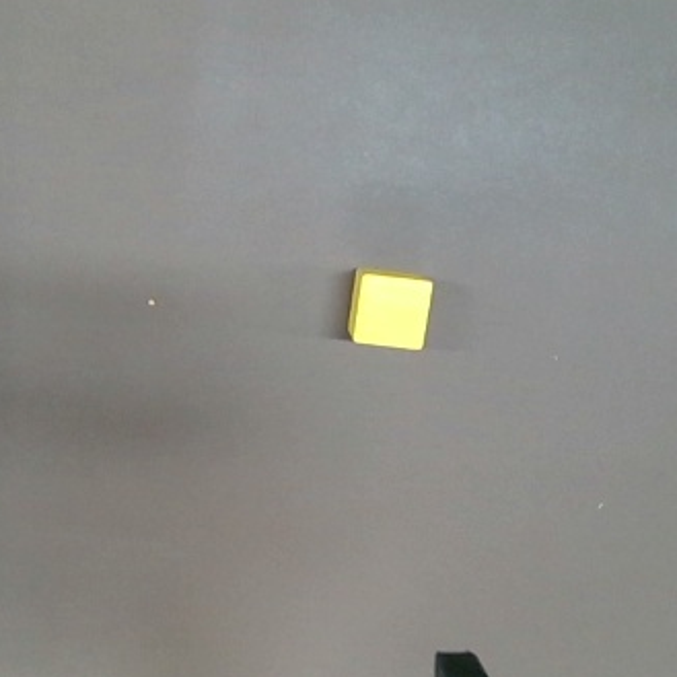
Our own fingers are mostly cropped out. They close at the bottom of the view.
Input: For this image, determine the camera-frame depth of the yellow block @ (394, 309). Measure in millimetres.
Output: 555 millimetres
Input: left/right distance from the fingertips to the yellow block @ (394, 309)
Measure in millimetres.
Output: 112 millimetres right
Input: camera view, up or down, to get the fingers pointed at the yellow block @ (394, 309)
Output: Up
